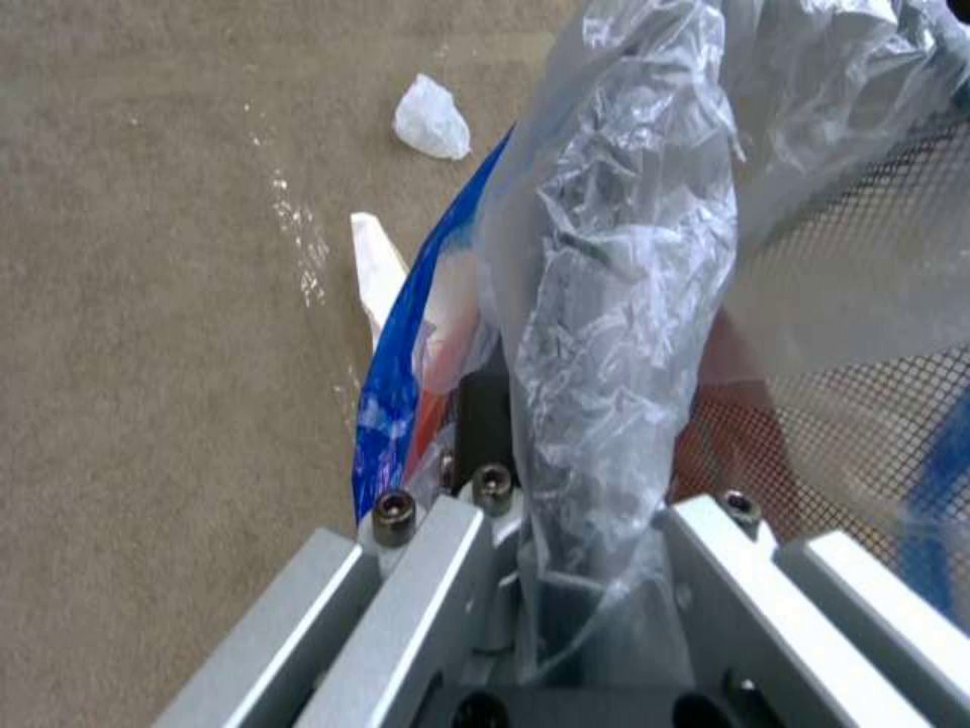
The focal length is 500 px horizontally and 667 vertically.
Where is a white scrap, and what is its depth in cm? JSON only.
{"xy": [429, 124], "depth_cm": 60.3}
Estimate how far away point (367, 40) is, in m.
0.638
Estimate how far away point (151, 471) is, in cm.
39.2
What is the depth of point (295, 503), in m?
0.427
